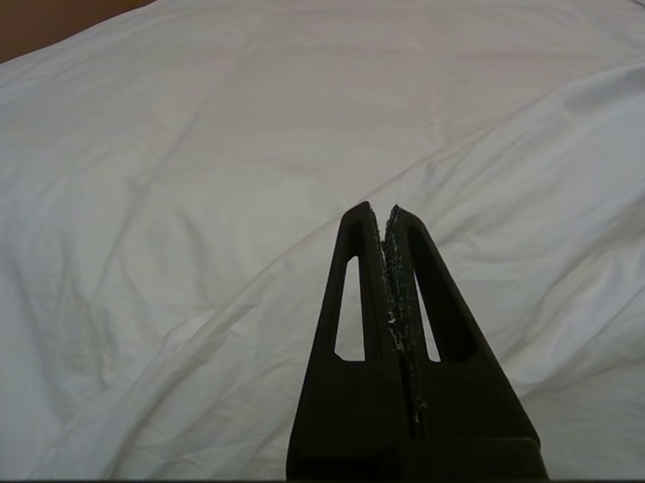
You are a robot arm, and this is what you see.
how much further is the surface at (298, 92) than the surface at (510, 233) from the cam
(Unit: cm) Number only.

35.4

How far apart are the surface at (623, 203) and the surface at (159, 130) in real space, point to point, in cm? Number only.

47.2

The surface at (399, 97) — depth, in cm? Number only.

59.2

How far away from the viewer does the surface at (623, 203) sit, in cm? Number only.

26.3

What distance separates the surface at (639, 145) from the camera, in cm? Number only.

27.1

